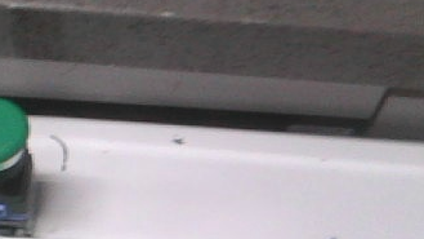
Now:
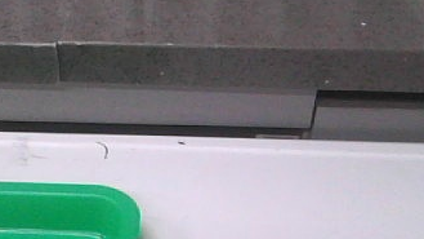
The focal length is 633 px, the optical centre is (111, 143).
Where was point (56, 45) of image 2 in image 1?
out of view
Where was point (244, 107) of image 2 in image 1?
[276, 94]
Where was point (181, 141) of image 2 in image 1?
[177, 138]
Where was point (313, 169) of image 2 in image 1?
[373, 204]
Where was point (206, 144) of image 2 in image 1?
[214, 145]
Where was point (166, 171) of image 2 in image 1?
[153, 202]
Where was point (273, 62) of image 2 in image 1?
[339, 48]
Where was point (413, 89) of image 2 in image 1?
out of view
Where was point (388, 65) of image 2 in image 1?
out of view
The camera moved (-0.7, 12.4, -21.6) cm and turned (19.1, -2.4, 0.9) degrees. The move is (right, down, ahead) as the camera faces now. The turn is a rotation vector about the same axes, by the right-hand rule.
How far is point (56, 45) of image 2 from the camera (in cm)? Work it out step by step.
Same point in image 1: out of view, so can't triangulate
Estimated depth ≈ 54.0 cm
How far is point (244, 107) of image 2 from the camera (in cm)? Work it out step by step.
Same point in image 1: (276, 94)
Lens distortion: small
Without the rotation = (276, 94) rotated by (-19.1, 2.4, -0.9) degrees = (311, 307)
Shift in y = 307 - 107 = 200 px
Pixels from centre = 307 - 143 = 164 px
Depth = (focal length * move down - pixels from centre * move ahead) / shift = (633 * 12.4 - 164 * (-21.6)) / 200 = (7849.2 - (-3542.4)) / 200 = 11391.6 / 200 = 57.0 cm
